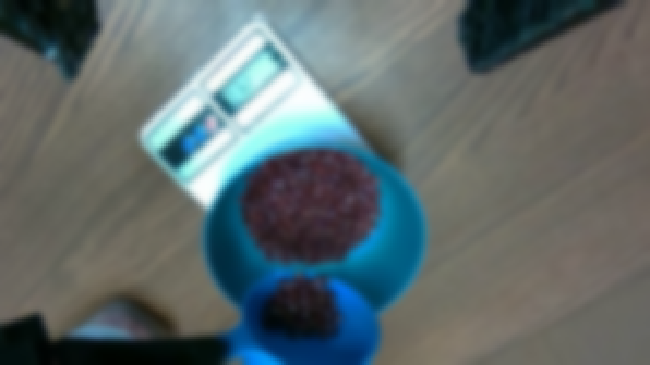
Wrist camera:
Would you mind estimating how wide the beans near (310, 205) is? approximately 12.0 cm
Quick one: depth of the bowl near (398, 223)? approximately 32.3 cm
